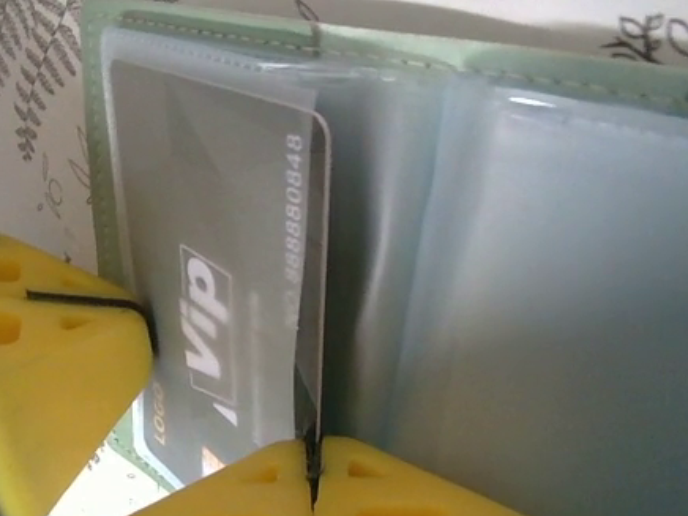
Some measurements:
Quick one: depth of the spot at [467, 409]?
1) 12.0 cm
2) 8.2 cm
2
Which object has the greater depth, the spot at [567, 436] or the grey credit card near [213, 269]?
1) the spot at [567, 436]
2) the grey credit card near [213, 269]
2
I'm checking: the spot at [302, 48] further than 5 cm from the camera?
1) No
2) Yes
2
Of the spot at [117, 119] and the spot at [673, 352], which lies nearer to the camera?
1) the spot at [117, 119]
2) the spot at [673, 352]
2
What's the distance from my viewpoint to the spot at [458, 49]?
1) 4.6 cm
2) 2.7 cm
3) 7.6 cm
3
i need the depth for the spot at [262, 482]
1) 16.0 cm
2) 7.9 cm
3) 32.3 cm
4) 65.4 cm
2
